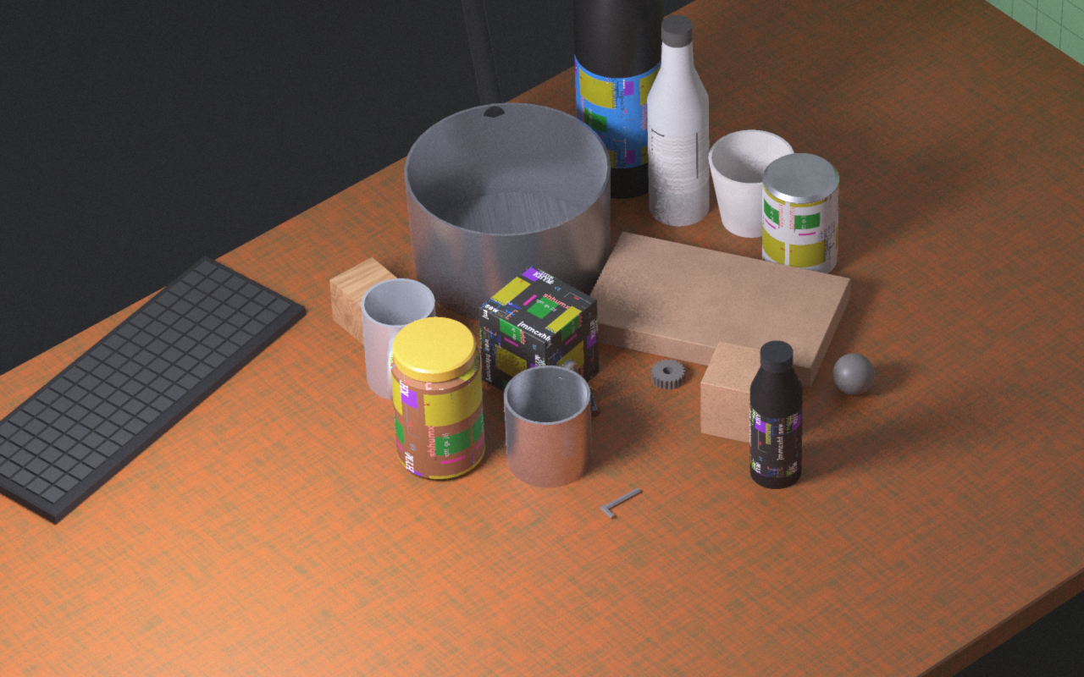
The segment joining the hex key at (617, 502) and the pot at (505, 193) has a length of 0.5 m.
The segment joining the can at (800, 212) and the spot at (117, 391) has a length of 0.7 m.
The segment joining the spot at (20, 424) and the spot at (876, 505) has a length of 0.8 m.
The segment joining the keyboard at (136, 385) and the spot at (648, 151) has a length of 0.6 m.
The segment joining the spot at (765, 575) and the spot at (544, 571) has a length of 0.2 m.
The distance between the camera and the pot at (505, 193) comes out to 4.3 m.
Seen from the camera, the can at (800, 212) lies at a depth of 4.2 m.
The picture puts the spot at (765, 575) at a depth of 3.9 m.
